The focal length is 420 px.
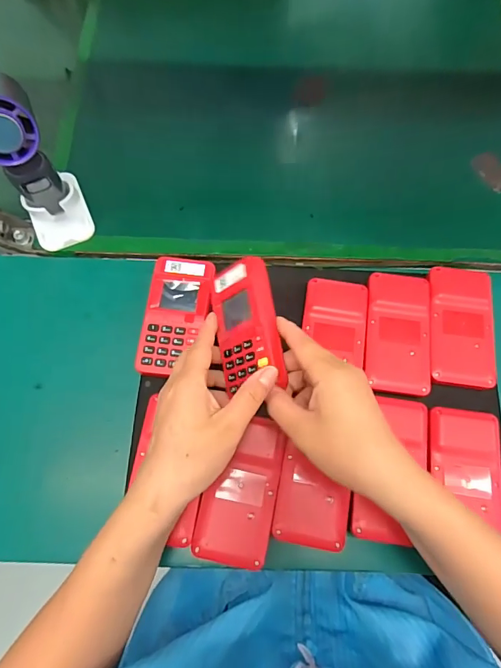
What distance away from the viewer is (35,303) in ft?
1.608

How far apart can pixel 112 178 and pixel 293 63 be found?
1.304 ft

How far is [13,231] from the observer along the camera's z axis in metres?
0.469

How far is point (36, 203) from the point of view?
427mm

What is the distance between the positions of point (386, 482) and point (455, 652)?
14.3 centimetres

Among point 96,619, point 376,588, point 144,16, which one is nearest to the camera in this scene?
point 96,619

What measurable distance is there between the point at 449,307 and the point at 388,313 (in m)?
0.060

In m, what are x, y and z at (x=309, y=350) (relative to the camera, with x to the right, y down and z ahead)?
(0.044, 0.013, 0.316)

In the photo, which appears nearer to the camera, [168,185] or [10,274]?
[10,274]

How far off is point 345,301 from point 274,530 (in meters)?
0.221

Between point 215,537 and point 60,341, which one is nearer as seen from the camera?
point 215,537

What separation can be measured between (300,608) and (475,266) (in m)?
0.391

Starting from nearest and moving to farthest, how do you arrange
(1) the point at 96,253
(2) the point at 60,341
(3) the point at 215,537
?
(3) the point at 215,537
(1) the point at 96,253
(2) the point at 60,341

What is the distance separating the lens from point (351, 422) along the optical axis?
0.283 m

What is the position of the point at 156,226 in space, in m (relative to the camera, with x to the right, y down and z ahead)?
(-0.196, -0.225, 0.880)

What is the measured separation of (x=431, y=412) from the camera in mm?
384

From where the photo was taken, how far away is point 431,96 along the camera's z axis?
601mm

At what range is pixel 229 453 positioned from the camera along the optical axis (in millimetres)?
296

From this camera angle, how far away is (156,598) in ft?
1.384

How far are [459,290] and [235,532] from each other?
12.42 inches

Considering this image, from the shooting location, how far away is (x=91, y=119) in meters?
0.783

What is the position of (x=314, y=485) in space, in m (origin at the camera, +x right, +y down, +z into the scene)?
(0.056, 0.131, 0.362)

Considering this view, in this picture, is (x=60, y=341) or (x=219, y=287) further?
(x=60, y=341)
